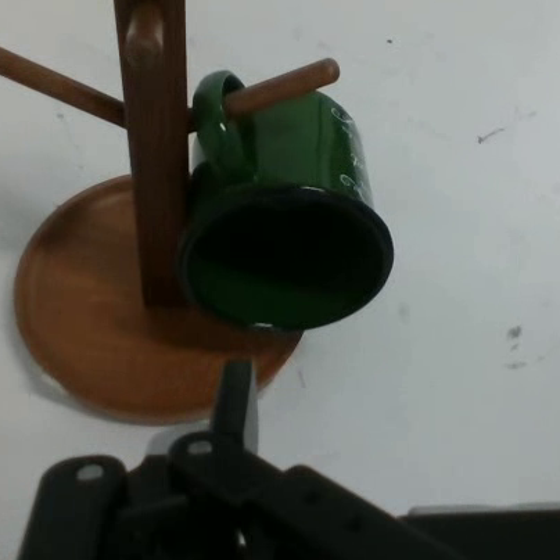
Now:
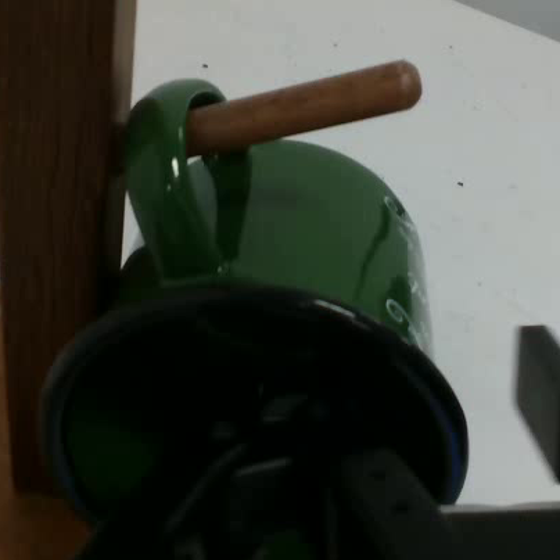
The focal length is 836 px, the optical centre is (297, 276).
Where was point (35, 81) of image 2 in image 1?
[151, 104]
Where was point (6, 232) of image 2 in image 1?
[138, 173]
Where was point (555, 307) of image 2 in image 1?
[464, 127]
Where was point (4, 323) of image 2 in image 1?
[138, 217]
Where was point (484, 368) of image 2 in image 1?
[417, 181]
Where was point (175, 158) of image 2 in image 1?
[221, 123]
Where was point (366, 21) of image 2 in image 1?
out of view
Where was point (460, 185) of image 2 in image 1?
[391, 42]
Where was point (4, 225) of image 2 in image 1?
[137, 170]
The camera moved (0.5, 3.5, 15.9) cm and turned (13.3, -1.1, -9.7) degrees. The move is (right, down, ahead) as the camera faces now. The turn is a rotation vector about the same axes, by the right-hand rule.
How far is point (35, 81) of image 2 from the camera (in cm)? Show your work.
Same point in image 1: (151, 104)
Lens distortion: small
Without the rotation = (151, 104) rotated by (-13.3, 1.1, 9.7) degrees = (185, 280)
Parallax in y = 280 - 81 = 199 px
Pixels from centre = 280 - 276 = 4 px
Depth = (focal length * move down - pixels from centre * move ahead) / parallax = (836 * 3.5 - 4 * 15.9) / 199 = (2926 - 63.6) / 199 = 2862.4 / 199 = 14.4 cm
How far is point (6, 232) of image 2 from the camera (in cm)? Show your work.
Same point in image 1: (138, 173)
Lens distortion: small
Without the rotation = (138, 173) rotated by (-13.3, 1.1, 9.7) degrees = (158, 343)
Parallax in x = 158 - 6 = 152 px
Pixels from centre = 158 - 297 = -139 px
Depth = (focal length * move right - pixels from centre * move ahead) / parallax = (836 * 0.5 - (-139) * 15.9) / 152 = (418 - (-2210.1)) / 152 = 2628.1 / 152 = 17.3 cm
